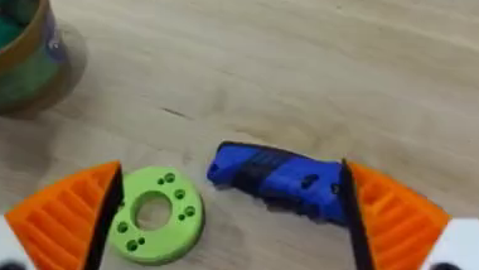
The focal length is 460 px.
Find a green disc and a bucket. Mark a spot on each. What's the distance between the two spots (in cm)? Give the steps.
Green disc: pixel (158, 245), depth ≈ 37.2 cm
Bucket: pixel (11, 81), depth ≈ 41.5 cm
Gap across the image ≈ 19.5 cm
Depth gap = 41.5 - 37.2 = 4.3 cm
Total distance = √(gap across the image² + depth gap²) = √(19.5² + 4.3²) = 20.0 cm
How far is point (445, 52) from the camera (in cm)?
45.5
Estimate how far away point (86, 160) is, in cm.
42.2
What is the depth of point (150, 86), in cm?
45.4
